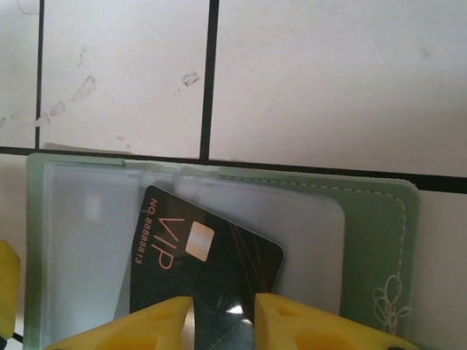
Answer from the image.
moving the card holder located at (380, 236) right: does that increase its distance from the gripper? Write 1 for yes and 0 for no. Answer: 1
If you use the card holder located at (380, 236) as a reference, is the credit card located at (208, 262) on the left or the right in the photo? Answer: left
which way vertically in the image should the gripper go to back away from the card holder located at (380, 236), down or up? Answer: down
